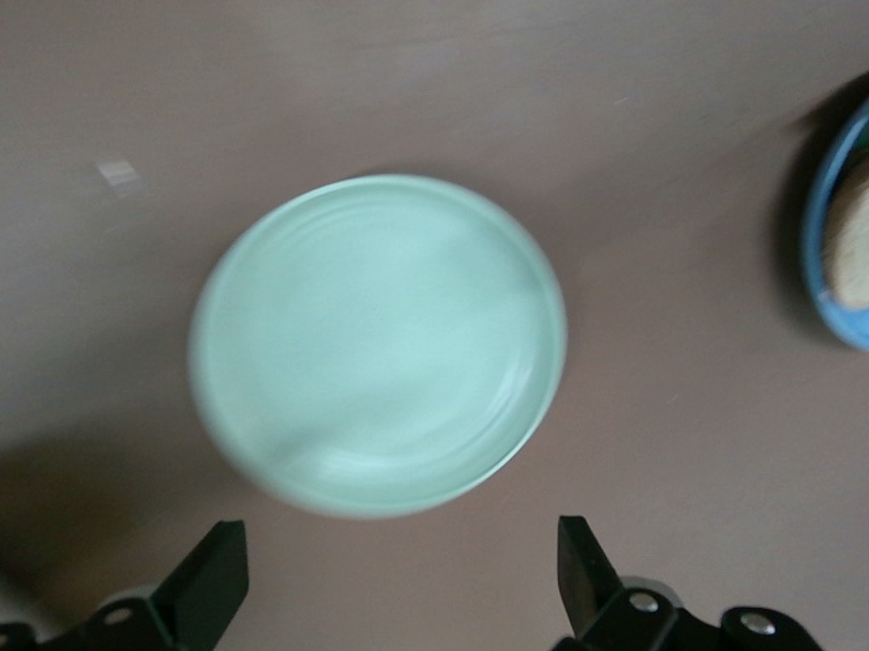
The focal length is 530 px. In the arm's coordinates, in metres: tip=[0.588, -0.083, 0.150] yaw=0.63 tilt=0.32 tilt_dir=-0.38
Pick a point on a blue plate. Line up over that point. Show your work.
Blue plate: at (849, 324)
Where the gripper would land: (373, 346)
Error right in the picture ≈ 0.321 m
Error up in the picture ≈ -0.011 m (as if seen from straight overhead; perspective puts the point's pixel above the landing spot)
Picture right, in the arm's axes = (cos(yaw), sin(yaw)) = (cos(0.63), sin(0.63)) = (0.808, 0.589)
Picture up, in the arm's axes = (-sin(yaw), cos(yaw)) = (-0.589, 0.808)
Move = error right * picture right + error up * picture up = 0.321 * (0.808, 0.589) + (-0.011) * (-0.589, 0.808) = (0.266, 0.180) m
Goal = tip + move = (0.588, -0.083) + (0.266, 0.180) = (0.854, 0.097) m
Length of the move = sqrt(0.266^2 + 0.180^2) = 0.321 m
Lined up before the move (within 0.02 m)? 0.321 >= 0.02, so no
